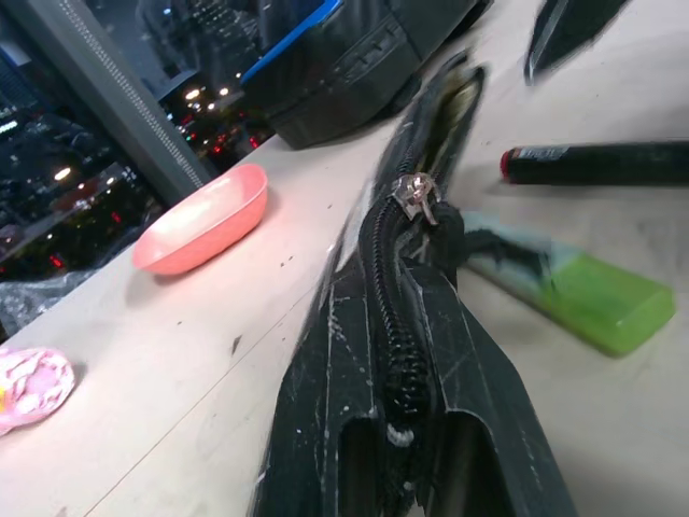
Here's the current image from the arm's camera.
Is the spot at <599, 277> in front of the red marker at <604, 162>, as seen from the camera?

Yes

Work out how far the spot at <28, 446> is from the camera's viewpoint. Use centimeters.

It's roughly 28.1cm from the lens.

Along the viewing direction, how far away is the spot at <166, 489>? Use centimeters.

The spot at <166, 489> sits about 18.5cm away.

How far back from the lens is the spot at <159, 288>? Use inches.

16.0in, roughly.

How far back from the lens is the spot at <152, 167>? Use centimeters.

The depth is 78.7cm.

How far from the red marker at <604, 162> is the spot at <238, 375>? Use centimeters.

I'd say 20.9cm.

